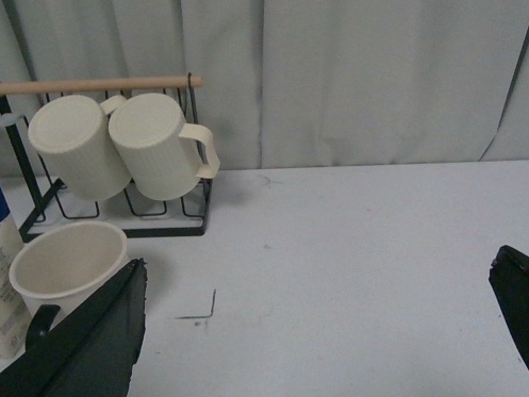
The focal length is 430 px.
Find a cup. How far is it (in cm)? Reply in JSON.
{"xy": [69, 129], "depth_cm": 41.5}
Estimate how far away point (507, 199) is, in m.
0.566
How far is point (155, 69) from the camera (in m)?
0.531
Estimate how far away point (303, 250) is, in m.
0.486
